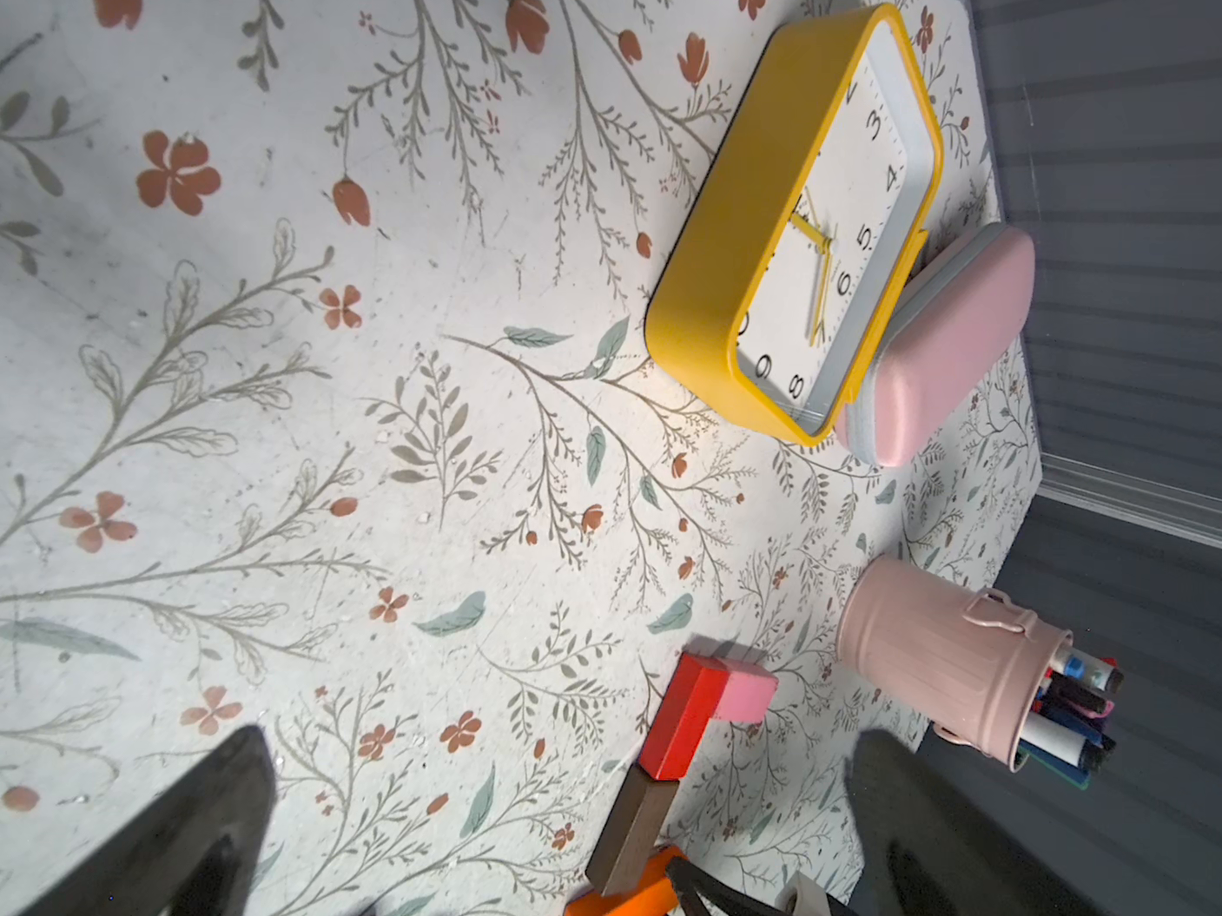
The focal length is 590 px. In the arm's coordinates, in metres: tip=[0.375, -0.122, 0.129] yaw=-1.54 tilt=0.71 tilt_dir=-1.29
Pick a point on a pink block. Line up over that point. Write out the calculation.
Pink block: pixel (749, 694)
Where the gripper would land: (334, 519)
Error right in the picture ≈ 0.208 m
Error up in the picture ≈ -0.159 m
Picture right, in the arm's axes = (cos(yaw), sin(yaw)) = (cos(-1.54), sin(-1.54)) = (0.031, -1.000)
Picture up, in the arm's axes = (-sin(yaw), cos(yaw)) = (1.000, 0.031)
Move = error right × picture right + error up × picture up = 0.208 × (0.031, -1.000) + (-0.159) × (1.000, 0.031) = (-0.153, -0.213) m
Target = tip + move = (0.375, -0.122) + (-0.153, -0.213) = (0.222, -0.335) m
Distance to move = √((-0.153)² + (-0.213)²) = 0.262 m
Lined up before the move (within 0.02 m)? 0.262 ≥ 0.02, so no
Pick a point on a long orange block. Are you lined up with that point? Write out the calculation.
Long orange block: pixel (627, 914)
Where the gripper would land: (334, 519)
Error right in the picture ≈ 0.121 m
Error up in the picture ≈ -0.251 m
Picture right, in the arm's axes = (cos(yaw), sin(yaw)) = (cos(-1.54), sin(-1.54)) = (0.031, -1.000)
Picture up, in the arm's axes = (-sin(yaw), cos(yaw)) = (1.000, 0.031)
Move = error right × picture right + error up × picture up = 0.121 × (0.031, -1.000) + (-0.251) × (1.000, 0.031) = (-0.247, -0.129) m
Target = tip + move = (0.375, -0.122) + (-0.247, -0.129) = (0.128, -0.251) m
Distance to move = √((-0.247)² + (-0.129)²) = 0.279 m
Lined up (within 0.02 m)? 0.279 ≥ 0.02, so no
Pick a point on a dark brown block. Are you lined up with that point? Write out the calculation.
Dark brown block: pixel (632, 827)
Where the gripper would land: (334, 519)
Error right in the picture ≈ 0.122 m
Error up in the picture ≈ -0.195 m
Picture right, in the arm's axes = (cos(yaw), sin(yaw)) = (cos(-1.54), sin(-1.54)) = (0.031, -1.000)
Picture up, in the arm's axes = (-sin(yaw), cos(yaw)) = (1.000, 0.031)
Move = error right × picture right + error up × picture up = 0.122 × (0.031, -1.000) + (-0.195) × (1.000, 0.031) = (-0.191, -0.128) m
Target = tip + move = (0.375, -0.122) + (-0.191, -0.128) = (0.184, -0.250) m
Distance to move = √((-0.191)² + (-0.128)²) = 0.230 m
Lined up (within 0.02 m)? 0.230 ≥ 0.02, so no
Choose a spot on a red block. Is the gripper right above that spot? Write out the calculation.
Red block: pixel (690, 701)
Where the gripper would land: (334, 519)
Error right in the picture ≈ 0.160 m
Error up in the picture ≈ -0.140 m
Picture right, in the arm's axes = (cos(yaw), sin(yaw)) = (cos(-1.54), sin(-1.54)) = (0.031, -1.000)
Picture up, in the arm's axes = (-sin(yaw), cos(yaw)) = (1.000, 0.031)
Move = error right × picture right + error up × picture up = 0.160 × (0.031, -1.000) + (-0.140) × (1.000, 0.031) = (-0.135, -0.164) m
Target = tip + move = (0.375, -0.122) + (-0.135, -0.164) = (0.240, -0.286) m
Distance to move = √((-0.135)² + (-0.164)²) = 0.212 m
Lined up (within 0.02 m)? 0.212 ≥ 0.02, so no
